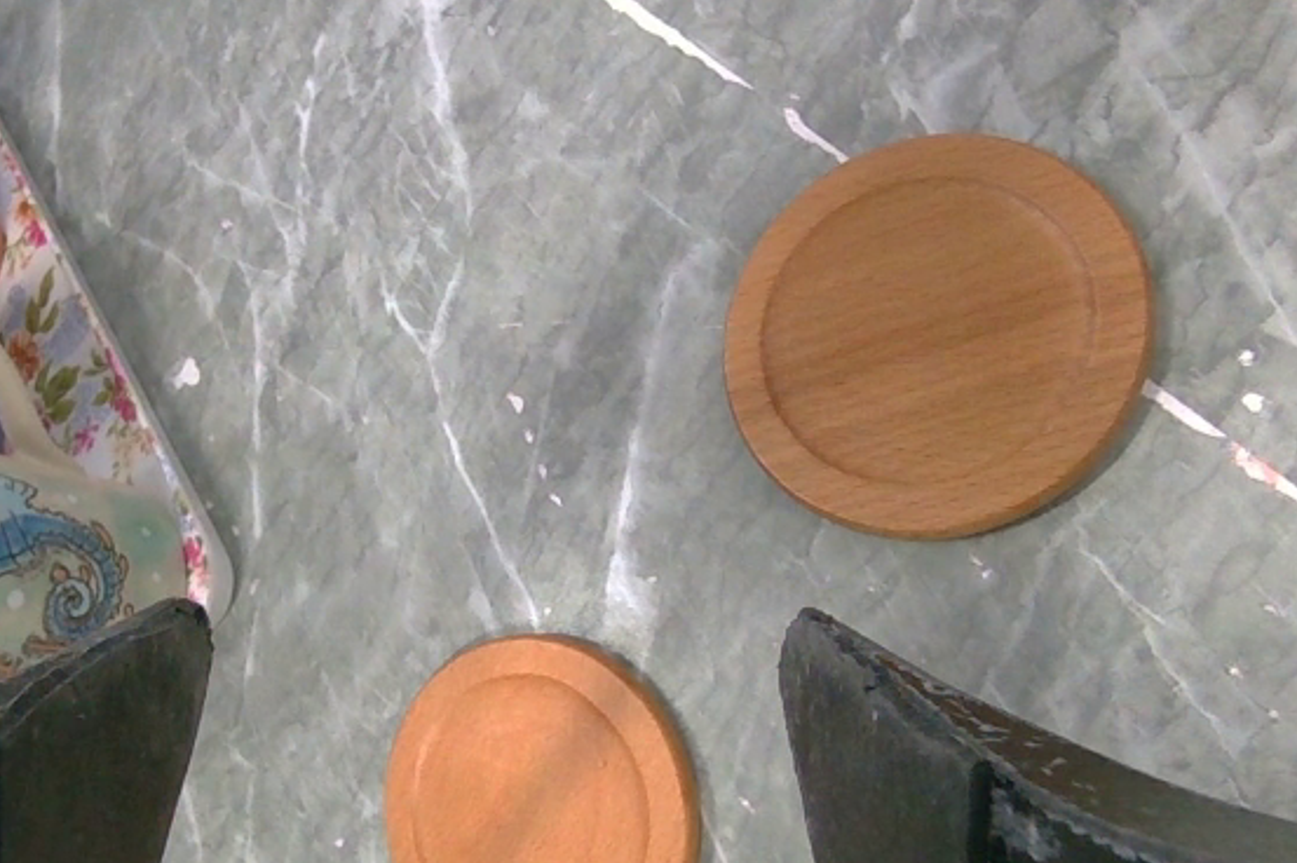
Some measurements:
(1) Let's figure out how wide the wooden coaster seen at column 936, row 320 is. Round it.
Solution: ~9 centimetres
(2) Between the tray seen at column 45, row 317 and the wooden coaster seen at column 936, row 320, which is nearer the lens?
Solution: The wooden coaster
